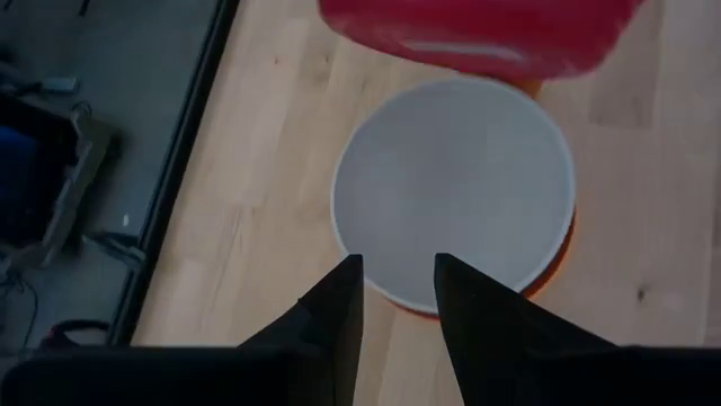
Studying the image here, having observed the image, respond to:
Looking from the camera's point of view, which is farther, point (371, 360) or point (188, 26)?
point (188, 26)

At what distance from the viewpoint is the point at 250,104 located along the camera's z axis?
43.9cm

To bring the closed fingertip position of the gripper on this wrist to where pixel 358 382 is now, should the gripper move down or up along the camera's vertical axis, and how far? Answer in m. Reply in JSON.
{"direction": "down", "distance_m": 0.135}

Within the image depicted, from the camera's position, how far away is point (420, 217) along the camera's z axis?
265 millimetres

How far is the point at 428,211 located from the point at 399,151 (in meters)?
0.048

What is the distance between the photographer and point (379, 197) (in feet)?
0.848

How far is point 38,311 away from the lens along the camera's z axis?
5.713 ft

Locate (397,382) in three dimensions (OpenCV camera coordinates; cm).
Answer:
(2.9, 14.9, 30.8)

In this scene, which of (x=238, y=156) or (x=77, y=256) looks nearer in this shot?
(x=238, y=156)

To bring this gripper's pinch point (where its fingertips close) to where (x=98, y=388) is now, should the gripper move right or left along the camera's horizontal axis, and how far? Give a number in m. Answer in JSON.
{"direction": "left", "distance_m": 0.036}

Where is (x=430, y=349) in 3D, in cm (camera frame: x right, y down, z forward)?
(5.7, 11.9, 30.6)

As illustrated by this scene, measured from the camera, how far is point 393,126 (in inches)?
10.05

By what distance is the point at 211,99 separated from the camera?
46.4 cm

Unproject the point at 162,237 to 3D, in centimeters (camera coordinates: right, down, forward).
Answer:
(-24.1, 3.7, 43.6)

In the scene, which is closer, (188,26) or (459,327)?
(459,327)

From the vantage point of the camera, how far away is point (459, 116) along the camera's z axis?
0.813ft

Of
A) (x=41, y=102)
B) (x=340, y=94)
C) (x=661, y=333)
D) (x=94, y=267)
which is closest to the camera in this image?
(x=661, y=333)

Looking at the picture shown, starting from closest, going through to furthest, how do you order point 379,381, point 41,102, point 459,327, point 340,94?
point 459,327 < point 379,381 < point 340,94 < point 41,102

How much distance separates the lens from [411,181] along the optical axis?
0.265 meters

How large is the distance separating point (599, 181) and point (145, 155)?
1.934 meters

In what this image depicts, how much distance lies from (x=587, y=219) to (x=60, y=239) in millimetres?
2127

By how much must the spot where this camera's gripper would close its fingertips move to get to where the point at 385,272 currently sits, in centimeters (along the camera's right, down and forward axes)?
(0.4, 2.3, 12.6)

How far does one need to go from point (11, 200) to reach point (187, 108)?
1.720 m

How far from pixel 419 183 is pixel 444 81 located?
0.234ft

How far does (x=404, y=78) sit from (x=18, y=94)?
2892 millimetres

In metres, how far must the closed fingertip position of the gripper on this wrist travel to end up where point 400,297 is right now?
0.116

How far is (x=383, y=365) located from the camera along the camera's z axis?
1.034ft
